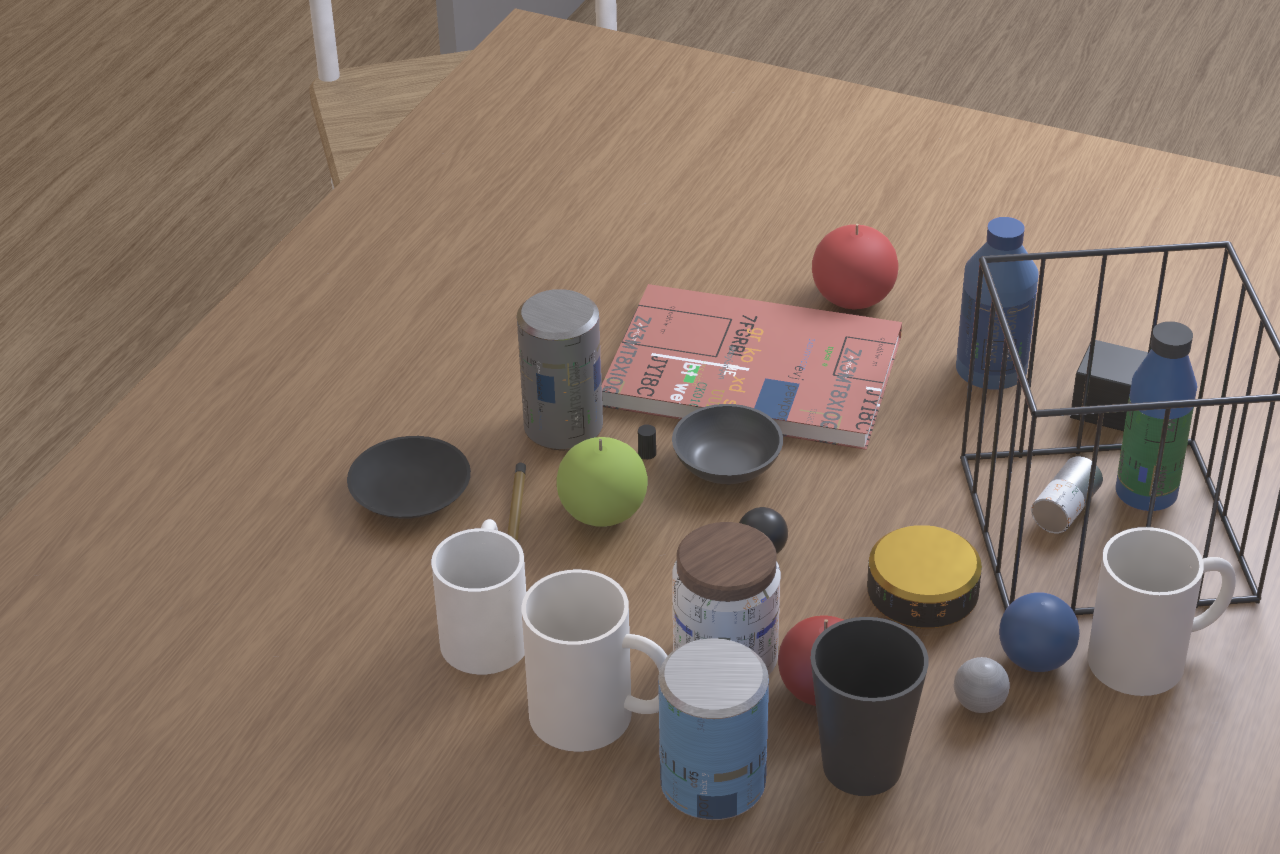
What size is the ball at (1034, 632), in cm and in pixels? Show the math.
True span ~ 5.7 cm
Opposite edges: (999, 632), (1079, 632)
Span in pixels = 1079 - 999 = 80 px
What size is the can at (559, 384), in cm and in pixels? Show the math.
True span ~ 13.3 cm
Opposite edges: (557, 289), (562, 449)
Span in pixels = sqrt((562 - 557)**2 + (449 - 289)**2) = 160 px
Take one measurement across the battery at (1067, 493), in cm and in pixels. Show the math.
True span ~ 6.4 cm
Opposite edges: (1041, 527), (1090, 465)
Span in pixels = sqrt((1090 - 1041)**2 + (527 - 465)**2) = 79 px
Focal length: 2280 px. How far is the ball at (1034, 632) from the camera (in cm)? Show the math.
Depth = focal length * true span / span in pixels = 2280 * 5.7 / 80 = 162.4 cm
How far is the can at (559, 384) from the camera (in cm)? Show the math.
Depth = focal length * true span / span in pixels = 2280 * 13.3 / 160 = 189.5 cm
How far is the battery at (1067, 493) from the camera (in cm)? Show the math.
Depth = focal length * true span / span in pixels = 2280 * 6.4 / 79 = 184.7 cm
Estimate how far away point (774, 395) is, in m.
1.899
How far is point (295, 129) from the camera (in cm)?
378.2
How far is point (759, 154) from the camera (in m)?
2.213
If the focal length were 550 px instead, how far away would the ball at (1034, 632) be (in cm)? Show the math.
Depth = focal length * true span / span in pixels = 550 * 5.7 / 80 = 39.2 cm
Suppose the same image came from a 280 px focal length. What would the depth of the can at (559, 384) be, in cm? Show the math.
Depth = focal length * true span / span in pixels = 280 * 13.3 / 160 = 23.3 cm
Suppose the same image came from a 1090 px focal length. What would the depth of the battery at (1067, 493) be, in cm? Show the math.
Depth = focal length * true span / span in pixels = 1090 * 6.4 / 79 = 88.3 cm
